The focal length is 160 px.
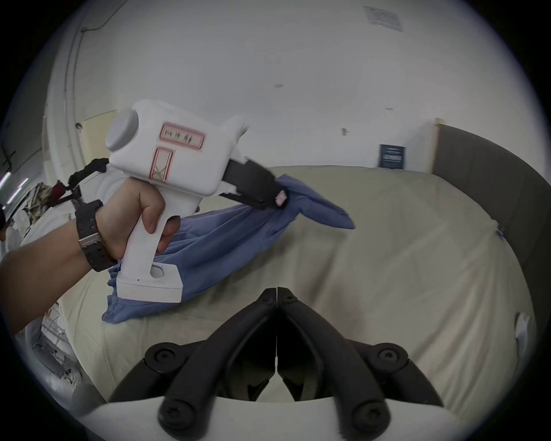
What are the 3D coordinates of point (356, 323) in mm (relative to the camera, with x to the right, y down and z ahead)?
(126, 160, 202)

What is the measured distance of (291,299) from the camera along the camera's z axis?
0.090 m

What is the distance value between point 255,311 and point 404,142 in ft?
3.592

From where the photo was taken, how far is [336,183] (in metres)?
0.606

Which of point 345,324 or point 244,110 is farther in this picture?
point 244,110

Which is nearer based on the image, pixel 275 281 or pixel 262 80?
pixel 275 281

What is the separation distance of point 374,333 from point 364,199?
41.1cm

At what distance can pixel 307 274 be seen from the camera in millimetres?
294

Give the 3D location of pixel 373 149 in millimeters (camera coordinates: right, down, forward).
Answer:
(561, -410, 765)

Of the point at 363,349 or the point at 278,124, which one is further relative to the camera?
the point at 278,124

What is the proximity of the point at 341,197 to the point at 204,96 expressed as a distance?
38.94 inches

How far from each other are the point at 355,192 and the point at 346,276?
355 millimetres

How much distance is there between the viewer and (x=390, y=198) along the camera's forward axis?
1.512 feet

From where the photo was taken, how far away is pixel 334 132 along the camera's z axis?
2.532ft

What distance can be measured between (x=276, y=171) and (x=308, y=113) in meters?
0.369

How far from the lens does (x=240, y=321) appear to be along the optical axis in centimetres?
7.0

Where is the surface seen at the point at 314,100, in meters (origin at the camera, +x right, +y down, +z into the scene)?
(0.202, -0.636, 0.690)

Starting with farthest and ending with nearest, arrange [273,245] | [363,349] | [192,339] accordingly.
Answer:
[273,245] > [192,339] > [363,349]

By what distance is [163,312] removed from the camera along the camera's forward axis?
244mm

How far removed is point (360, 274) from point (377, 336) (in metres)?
0.122

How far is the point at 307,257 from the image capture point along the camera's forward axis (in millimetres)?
328

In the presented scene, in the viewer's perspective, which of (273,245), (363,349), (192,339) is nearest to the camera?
(363,349)

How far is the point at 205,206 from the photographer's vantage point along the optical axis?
57.8cm
